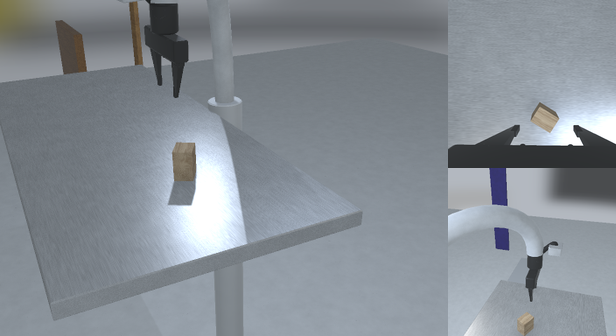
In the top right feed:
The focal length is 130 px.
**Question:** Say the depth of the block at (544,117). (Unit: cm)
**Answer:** 27.0 centimeters

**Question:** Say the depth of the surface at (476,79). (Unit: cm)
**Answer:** 33.6 centimeters

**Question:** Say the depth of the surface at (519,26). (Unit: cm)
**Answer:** 32.6 centimeters

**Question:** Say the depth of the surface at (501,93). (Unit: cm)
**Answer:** 33.3 centimeters

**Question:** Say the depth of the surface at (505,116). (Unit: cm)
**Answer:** 33.4 centimeters

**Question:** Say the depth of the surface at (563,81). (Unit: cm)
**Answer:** 32.3 centimeters

